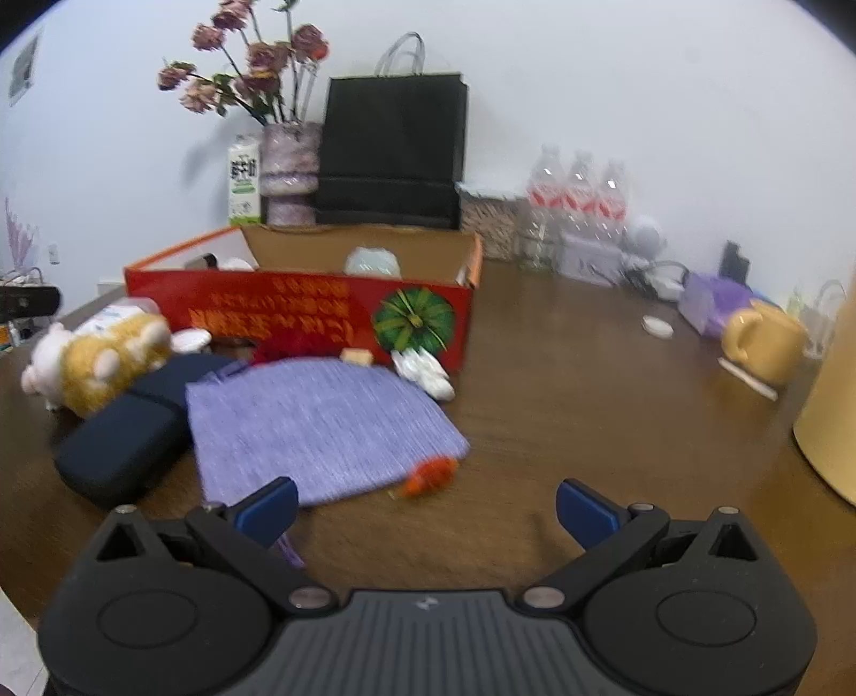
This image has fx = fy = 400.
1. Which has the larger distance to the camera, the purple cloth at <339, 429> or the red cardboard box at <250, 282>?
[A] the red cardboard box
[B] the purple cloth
A
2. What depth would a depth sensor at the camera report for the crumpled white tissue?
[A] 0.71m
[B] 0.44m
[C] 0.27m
C
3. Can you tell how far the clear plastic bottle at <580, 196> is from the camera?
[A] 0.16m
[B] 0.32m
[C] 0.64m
C
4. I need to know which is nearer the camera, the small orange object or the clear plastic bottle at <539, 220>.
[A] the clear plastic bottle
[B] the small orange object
B
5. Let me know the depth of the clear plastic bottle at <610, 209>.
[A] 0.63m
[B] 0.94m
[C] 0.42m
A
